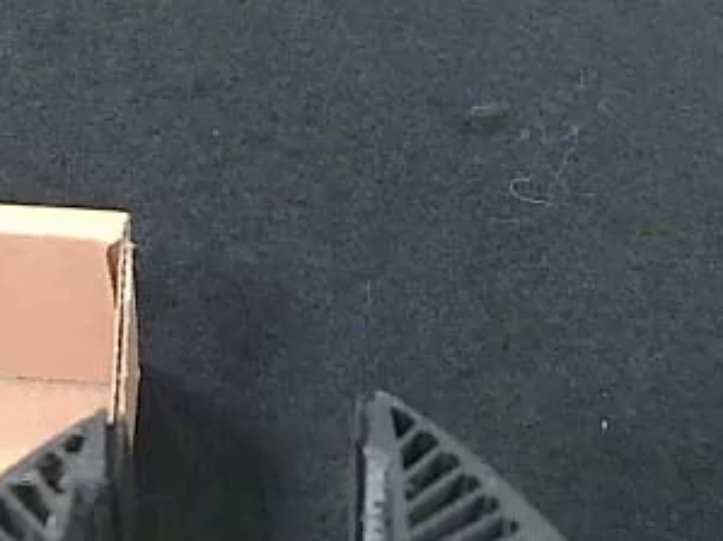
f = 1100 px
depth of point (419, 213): 251 mm.
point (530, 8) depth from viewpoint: 287 mm.
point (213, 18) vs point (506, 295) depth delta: 38 mm.
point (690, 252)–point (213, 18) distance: 127 mm.
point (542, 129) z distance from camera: 267 mm.
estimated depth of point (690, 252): 251 mm.
